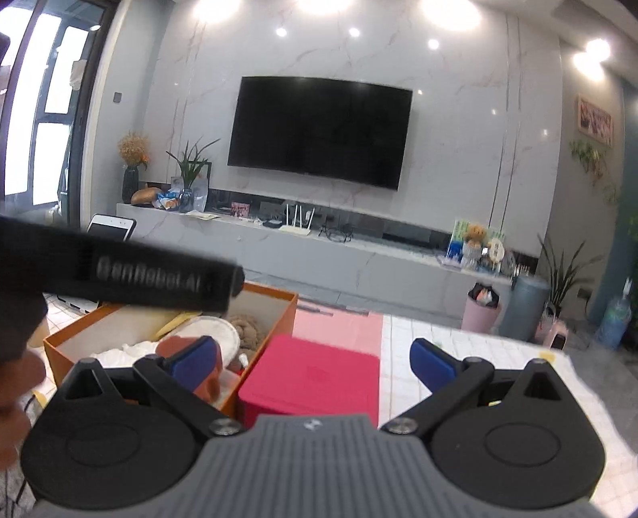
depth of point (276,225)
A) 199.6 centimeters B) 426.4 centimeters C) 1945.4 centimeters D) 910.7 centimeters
A
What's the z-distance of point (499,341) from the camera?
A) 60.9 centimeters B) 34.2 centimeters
A
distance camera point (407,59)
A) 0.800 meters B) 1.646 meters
B
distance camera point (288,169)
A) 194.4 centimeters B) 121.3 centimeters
A
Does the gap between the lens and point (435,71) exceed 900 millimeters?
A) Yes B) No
A
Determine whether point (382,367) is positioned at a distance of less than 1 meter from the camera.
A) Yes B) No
A
